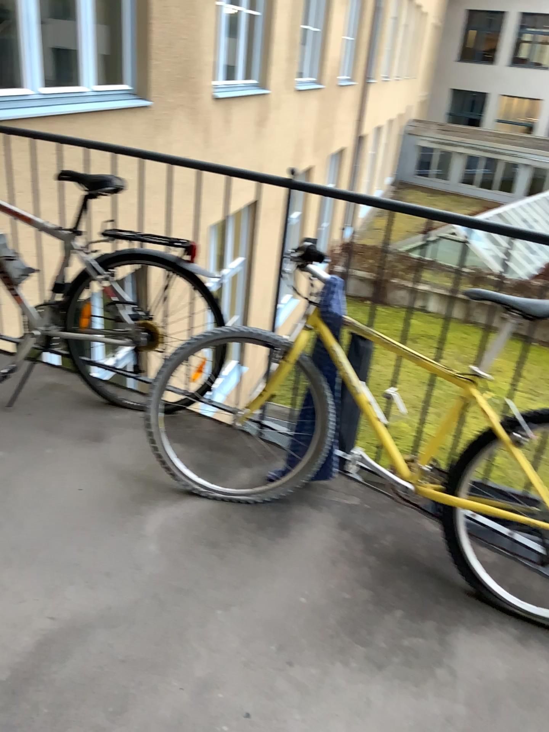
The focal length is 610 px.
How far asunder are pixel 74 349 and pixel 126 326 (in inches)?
17.1

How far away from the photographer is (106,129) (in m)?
4.71

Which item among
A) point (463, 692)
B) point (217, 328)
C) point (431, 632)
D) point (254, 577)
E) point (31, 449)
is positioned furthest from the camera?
point (31, 449)

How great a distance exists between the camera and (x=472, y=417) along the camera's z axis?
1796 millimetres

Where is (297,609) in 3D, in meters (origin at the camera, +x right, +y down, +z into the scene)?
(0.07, 0.71, 1.71)

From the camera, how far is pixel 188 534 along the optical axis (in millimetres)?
1933

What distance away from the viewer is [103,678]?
148 cm

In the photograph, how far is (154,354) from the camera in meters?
2.45

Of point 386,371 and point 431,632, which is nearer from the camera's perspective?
point 431,632

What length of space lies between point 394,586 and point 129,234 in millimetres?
1609

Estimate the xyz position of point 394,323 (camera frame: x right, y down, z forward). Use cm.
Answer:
(37, -11, 188)

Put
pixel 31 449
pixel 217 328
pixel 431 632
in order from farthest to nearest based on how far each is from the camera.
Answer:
pixel 31 449 → pixel 217 328 → pixel 431 632

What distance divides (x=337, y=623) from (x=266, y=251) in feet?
4.19

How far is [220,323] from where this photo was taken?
2.17 m

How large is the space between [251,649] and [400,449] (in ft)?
2.40

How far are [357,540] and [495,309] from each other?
85 cm

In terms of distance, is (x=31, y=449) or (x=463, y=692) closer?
(x=463, y=692)

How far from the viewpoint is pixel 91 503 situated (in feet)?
6.63

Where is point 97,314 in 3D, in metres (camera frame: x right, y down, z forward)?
(-0.72, -0.18, 2.48)

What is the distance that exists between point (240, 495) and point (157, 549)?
350 millimetres

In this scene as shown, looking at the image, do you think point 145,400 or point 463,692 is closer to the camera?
point 463,692

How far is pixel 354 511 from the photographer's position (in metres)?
2.10

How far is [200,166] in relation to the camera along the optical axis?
2.21 m
